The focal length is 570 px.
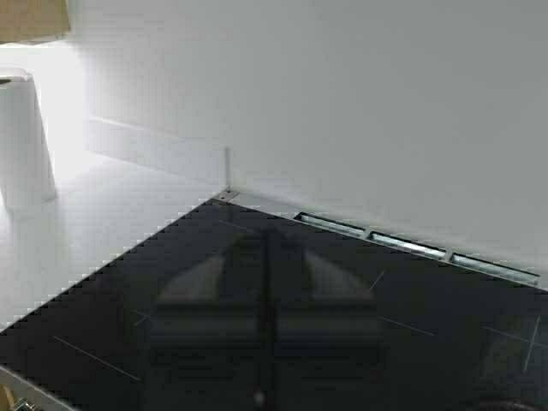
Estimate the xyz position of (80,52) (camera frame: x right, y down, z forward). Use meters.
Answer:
(-0.378, -0.329, 1.105)

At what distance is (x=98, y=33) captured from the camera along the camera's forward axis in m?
1.06

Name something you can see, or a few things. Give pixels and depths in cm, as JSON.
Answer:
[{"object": "white paper roll", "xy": [21, 141], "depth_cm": 96.4}]

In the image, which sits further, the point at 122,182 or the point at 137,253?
the point at 122,182

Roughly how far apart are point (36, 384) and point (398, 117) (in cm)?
61.2

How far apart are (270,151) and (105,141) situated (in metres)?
0.39

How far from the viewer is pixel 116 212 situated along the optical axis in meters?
1.03

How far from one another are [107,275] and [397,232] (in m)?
0.47

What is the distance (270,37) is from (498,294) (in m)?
0.52

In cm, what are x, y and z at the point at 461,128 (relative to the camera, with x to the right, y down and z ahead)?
(26.8, -13.6, 82.1)

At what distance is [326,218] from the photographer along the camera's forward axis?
100.4cm

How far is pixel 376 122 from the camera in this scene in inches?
34.63

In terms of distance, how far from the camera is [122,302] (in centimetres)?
80.1

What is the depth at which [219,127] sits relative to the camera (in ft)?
3.37

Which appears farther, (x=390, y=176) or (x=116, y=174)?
(x=116, y=174)

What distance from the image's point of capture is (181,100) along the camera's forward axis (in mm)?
1038

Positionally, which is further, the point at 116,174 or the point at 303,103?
the point at 116,174

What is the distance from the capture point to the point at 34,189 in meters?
1.03
